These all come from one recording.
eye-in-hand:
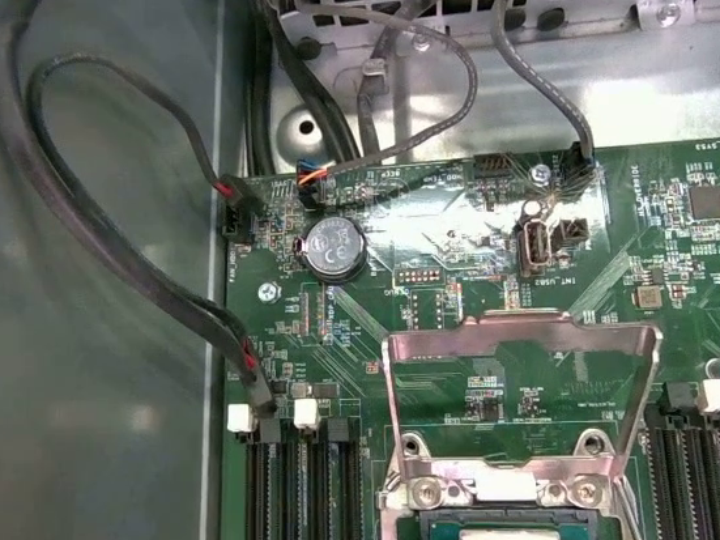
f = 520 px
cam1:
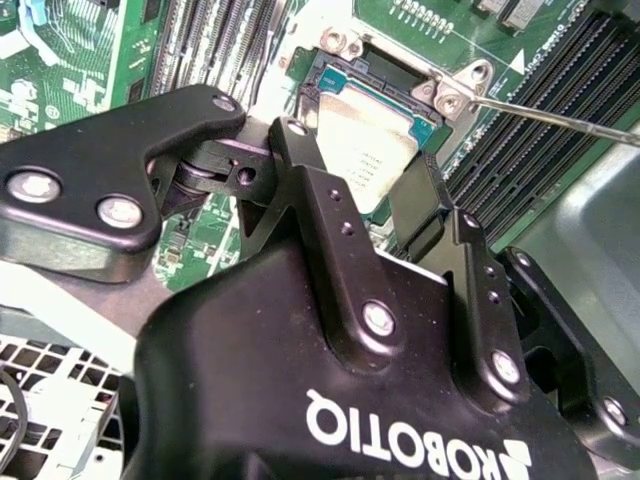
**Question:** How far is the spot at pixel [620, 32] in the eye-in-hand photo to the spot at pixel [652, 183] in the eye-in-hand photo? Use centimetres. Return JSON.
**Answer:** {"value_cm": 6.8}

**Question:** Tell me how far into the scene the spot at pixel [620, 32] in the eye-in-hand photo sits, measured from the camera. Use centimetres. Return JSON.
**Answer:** {"value_cm": 19.5}

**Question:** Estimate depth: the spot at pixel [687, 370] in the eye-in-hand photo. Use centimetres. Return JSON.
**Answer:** {"value_cm": 15.5}

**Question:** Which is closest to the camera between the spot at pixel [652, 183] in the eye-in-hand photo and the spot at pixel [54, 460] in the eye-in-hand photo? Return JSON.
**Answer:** {"value": "spot at pixel [54, 460] in the eye-in-hand photo"}

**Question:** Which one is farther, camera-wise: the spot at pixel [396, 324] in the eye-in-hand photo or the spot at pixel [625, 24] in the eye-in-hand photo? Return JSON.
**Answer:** {"value": "spot at pixel [625, 24] in the eye-in-hand photo"}

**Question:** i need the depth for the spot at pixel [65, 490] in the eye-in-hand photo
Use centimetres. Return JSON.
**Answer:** {"value_cm": 11.9}

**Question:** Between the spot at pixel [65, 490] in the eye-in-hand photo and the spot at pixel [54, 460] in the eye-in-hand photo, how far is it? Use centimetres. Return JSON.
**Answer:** {"value_cm": 0.8}

